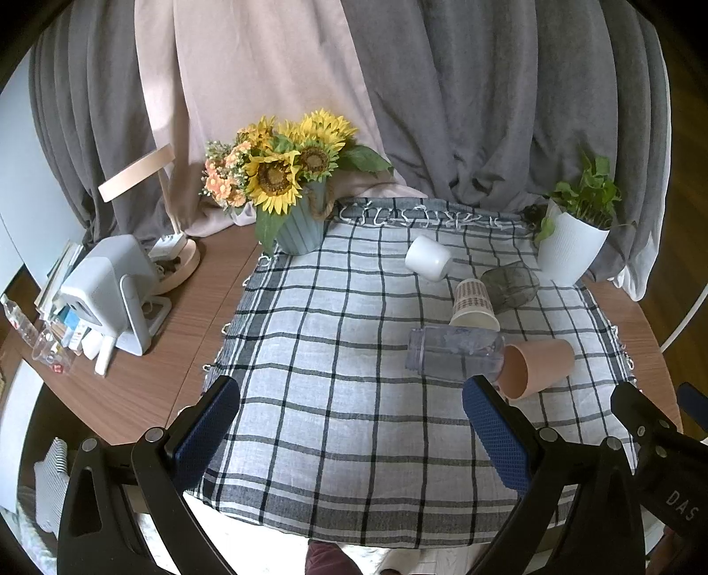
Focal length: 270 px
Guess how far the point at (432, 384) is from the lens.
Close to 33.3cm.
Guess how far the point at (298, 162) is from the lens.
Close to 34.3cm.
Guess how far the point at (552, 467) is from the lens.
Close to 4.7cm.
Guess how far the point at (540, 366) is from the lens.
Close to 26.2cm.
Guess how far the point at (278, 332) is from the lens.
Close to 40.5cm.
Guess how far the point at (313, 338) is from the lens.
Close to 39.6cm.
